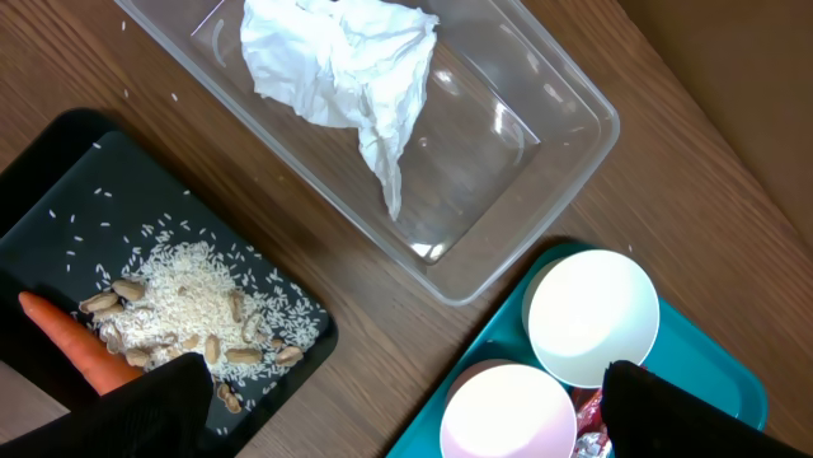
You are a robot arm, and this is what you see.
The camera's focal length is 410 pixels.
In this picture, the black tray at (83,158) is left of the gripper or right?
Left, that's it.

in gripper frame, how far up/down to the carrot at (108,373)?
Go 6.8 inches down.

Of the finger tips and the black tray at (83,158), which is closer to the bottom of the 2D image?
The finger tips are nearer the bottom of the 2D image than the black tray at (83,158).

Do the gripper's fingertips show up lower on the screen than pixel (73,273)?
Yes.

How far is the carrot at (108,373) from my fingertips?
Close to 13.5 inches.

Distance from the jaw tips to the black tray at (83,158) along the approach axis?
Roughly 10.1 inches ahead of the tips.

